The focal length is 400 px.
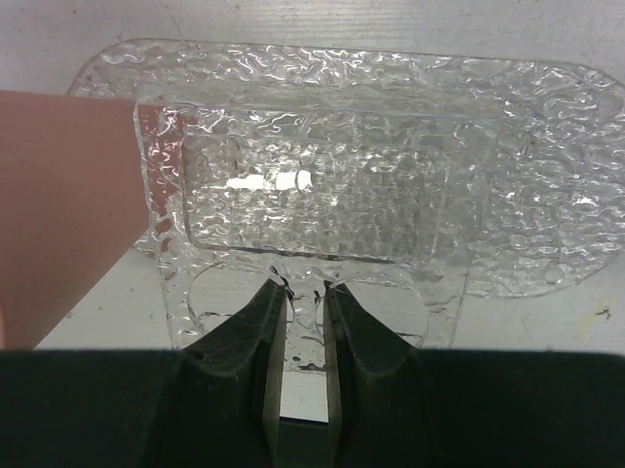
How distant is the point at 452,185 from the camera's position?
0.639ft

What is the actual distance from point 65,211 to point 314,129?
11.2 cm

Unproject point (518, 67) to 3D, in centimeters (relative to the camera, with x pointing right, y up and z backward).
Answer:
(8.9, 7.2, -16.9)

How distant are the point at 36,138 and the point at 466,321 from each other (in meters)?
0.214

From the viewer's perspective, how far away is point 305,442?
0.276 meters

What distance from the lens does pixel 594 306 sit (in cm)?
20.9

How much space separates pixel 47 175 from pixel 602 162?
21.9 cm

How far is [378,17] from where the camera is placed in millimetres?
169

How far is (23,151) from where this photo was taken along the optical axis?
10.1 centimetres

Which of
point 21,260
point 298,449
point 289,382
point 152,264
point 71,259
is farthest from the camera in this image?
point 298,449

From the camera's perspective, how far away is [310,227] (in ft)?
0.676

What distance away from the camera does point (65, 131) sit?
12.3 centimetres

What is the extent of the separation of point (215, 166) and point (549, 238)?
0.170 meters

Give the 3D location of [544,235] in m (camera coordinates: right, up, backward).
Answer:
(0.116, -0.001, -0.196)

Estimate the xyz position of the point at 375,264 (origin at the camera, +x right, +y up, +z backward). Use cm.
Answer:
(3.4, -1.7, -21.7)

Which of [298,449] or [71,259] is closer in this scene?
[71,259]

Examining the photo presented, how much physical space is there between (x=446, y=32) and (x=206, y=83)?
4.35 inches

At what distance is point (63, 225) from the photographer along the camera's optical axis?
11.0cm

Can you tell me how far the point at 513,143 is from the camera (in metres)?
0.181

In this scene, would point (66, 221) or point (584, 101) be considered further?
point (584, 101)

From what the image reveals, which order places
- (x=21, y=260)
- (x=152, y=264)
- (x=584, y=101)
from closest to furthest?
(x=21, y=260) < (x=584, y=101) < (x=152, y=264)

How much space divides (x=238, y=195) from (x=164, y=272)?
76 mm

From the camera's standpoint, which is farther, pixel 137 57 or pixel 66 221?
pixel 137 57
